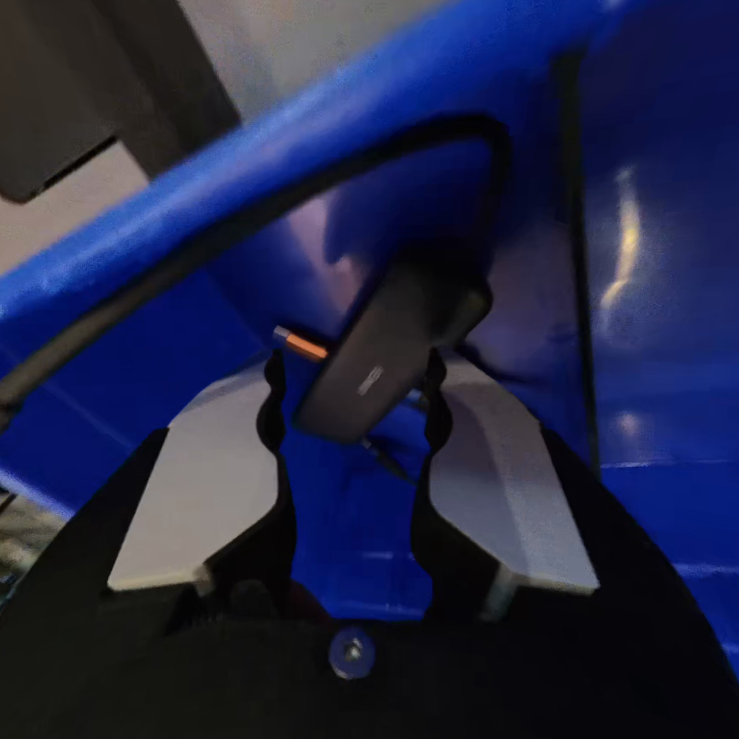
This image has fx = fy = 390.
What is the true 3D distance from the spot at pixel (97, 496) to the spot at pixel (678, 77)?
0.160m.
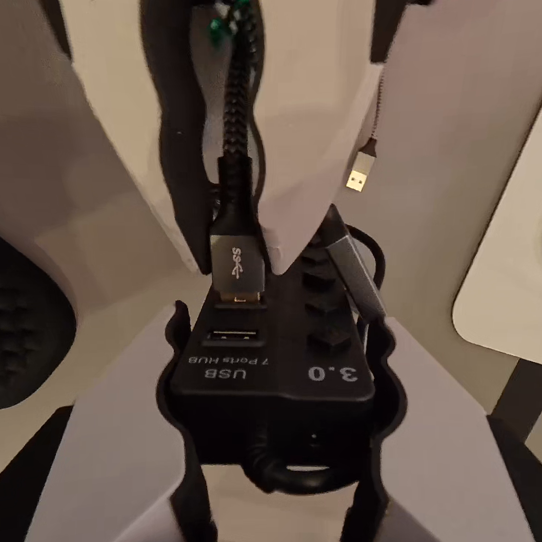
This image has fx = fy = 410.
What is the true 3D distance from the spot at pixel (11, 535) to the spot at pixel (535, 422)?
0.436m.
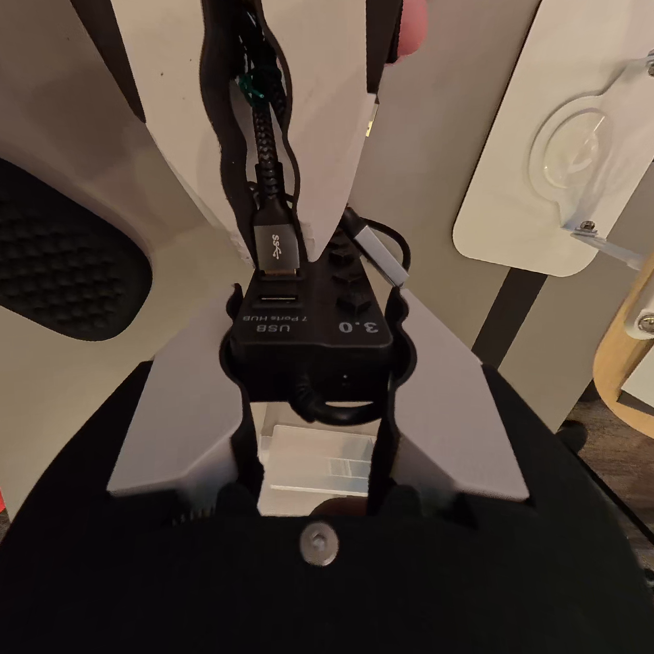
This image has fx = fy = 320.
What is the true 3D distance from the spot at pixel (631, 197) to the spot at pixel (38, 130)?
0.553m.
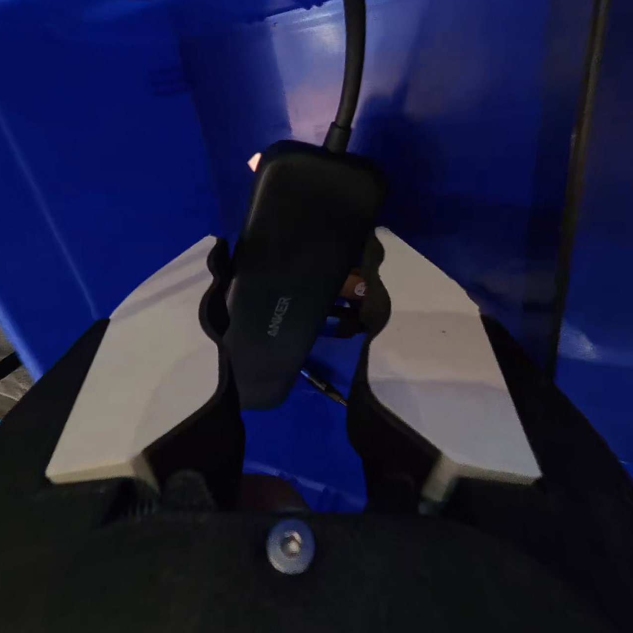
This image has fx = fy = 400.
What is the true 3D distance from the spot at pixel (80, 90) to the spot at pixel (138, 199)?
0.042m.
